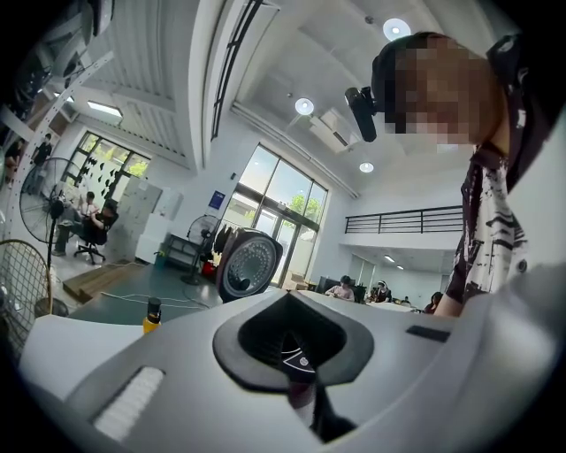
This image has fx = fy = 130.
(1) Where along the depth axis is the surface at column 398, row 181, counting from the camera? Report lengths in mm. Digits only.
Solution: 4258
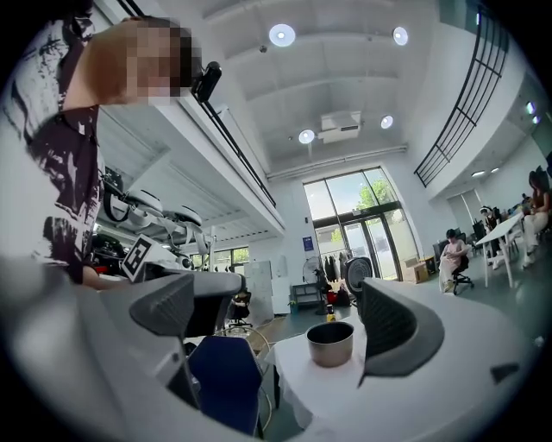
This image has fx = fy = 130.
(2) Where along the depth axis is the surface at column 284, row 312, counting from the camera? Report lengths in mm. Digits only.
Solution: 3246
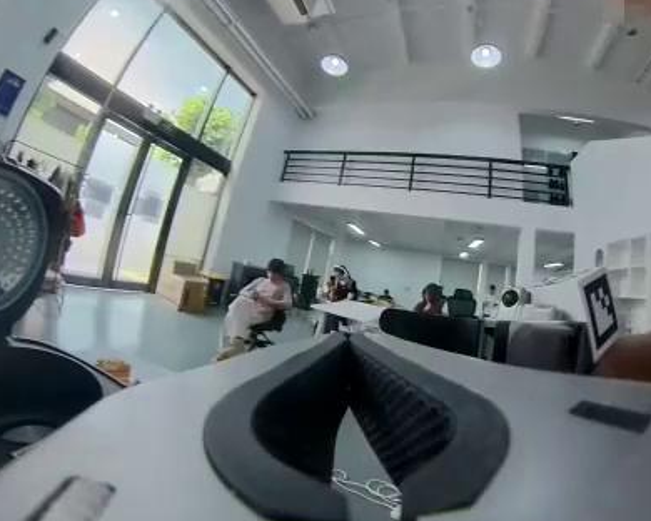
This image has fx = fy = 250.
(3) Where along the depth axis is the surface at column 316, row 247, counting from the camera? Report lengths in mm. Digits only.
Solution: 8520
